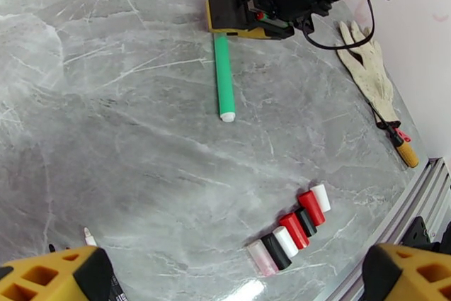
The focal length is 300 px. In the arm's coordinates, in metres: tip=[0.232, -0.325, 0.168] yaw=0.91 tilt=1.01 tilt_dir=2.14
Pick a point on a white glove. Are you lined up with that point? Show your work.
White glove: pixel (369, 74)
Where the gripper would land if lowered vertically: (147, 254)
Gap right in the image ≈ 0.322 m
Gap up in the image ≈ 0.272 m
Image right, in the arm's axes = (cos(yaw), sin(yaw)) = (cos(0.91), sin(0.91)) = (0.614, 0.790)
Image up, in the arm's axes = (-sin(yaw), cos(yaw)) = (-0.790, 0.614)
Move = gap right × image right + gap up × image up = 0.322 × (0.614, 0.790) + 0.272 × (-0.790, 0.614) = (-0.017, 0.421) m
Target = tip + move = (0.232, -0.325) + (-0.017, 0.421) = (0.215, 0.096) m
Length of the move = √((-0.017)² + 0.421²) = 0.421 m
Lined up (within 0.02 m)? 0.421 ≥ 0.02, so no
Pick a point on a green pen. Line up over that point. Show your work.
Green pen: pixel (227, 113)
Where the gripper would land if lowered vertically: (147, 254)
Gap right in the image ≈ 0.065 m
Gap up in the image ≈ 0.139 m
Image right, in the arm's axes = (cos(yaw), sin(yaw)) = (cos(0.91), sin(0.91)) = (0.614, 0.790)
Image up, in the arm's axes = (-sin(yaw), cos(yaw)) = (-0.790, 0.614)
Move = gap right × image right + gap up × image up = 0.065 × (0.614, 0.790) + 0.139 × (-0.790, 0.614) = (-0.070, 0.137) m
Target = tip + move = (0.232, -0.325) + (-0.070, 0.137) = (0.162, -0.188) m
Length of the move = √((-0.070)² + 0.137²) = 0.154 m
Lined up already (within 0.02 m)? 0.154 ≥ 0.02, so no
